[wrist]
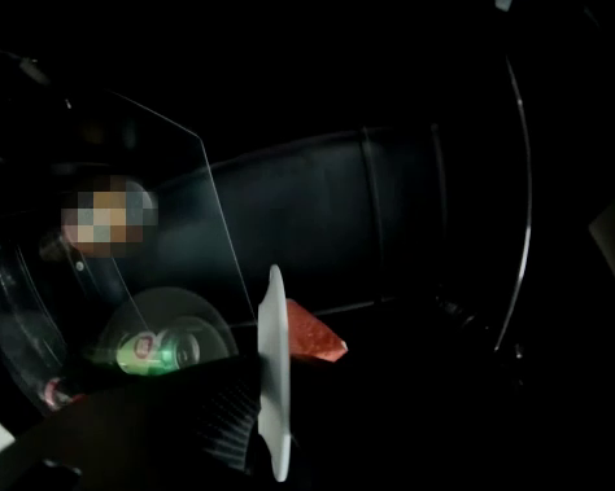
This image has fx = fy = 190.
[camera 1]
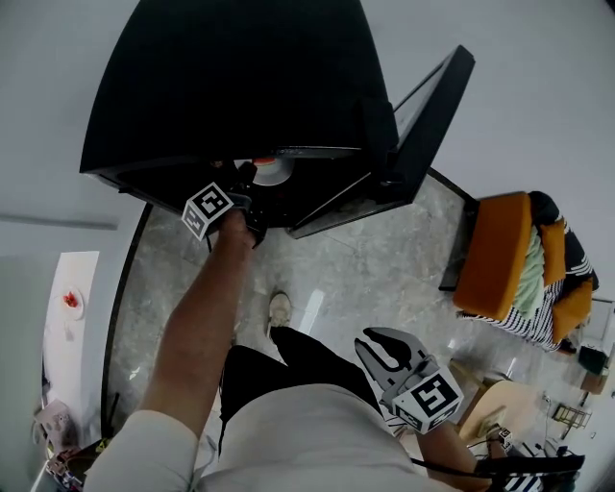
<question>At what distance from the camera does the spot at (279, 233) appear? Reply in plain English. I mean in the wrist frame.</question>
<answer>Looks like 0.287m.</answer>
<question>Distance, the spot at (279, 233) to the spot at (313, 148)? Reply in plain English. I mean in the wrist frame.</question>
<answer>0.131m</answer>
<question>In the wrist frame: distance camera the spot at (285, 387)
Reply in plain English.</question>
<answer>Around 0.088m.</answer>
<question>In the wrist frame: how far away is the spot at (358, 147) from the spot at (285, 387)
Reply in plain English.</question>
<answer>Around 0.292m.</answer>
